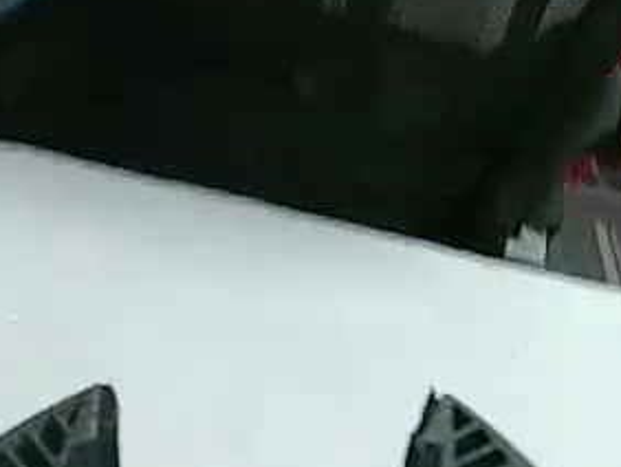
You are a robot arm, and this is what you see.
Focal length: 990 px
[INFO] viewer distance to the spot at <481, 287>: 0.541 m.
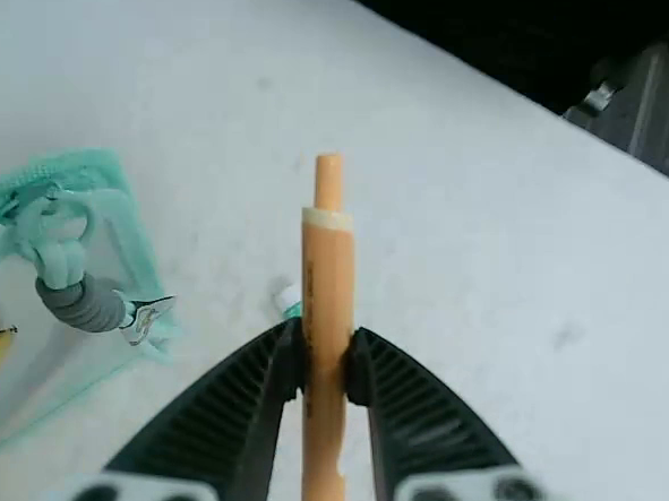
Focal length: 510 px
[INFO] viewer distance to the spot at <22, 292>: 0.363 m.
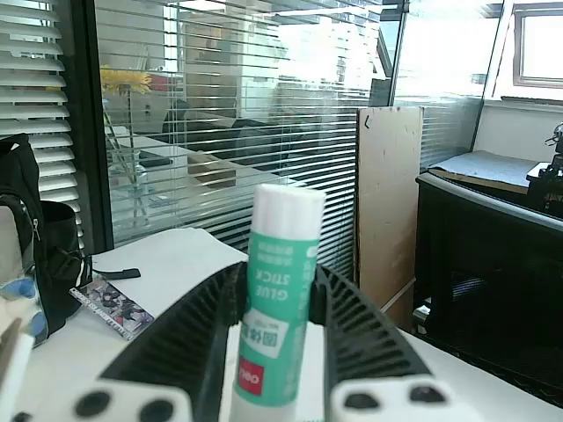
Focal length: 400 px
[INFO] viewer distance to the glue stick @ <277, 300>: 0.124 m.
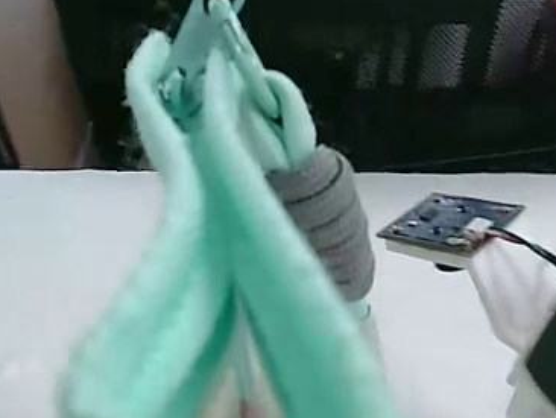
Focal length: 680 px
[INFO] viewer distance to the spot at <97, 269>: 0.491 m.
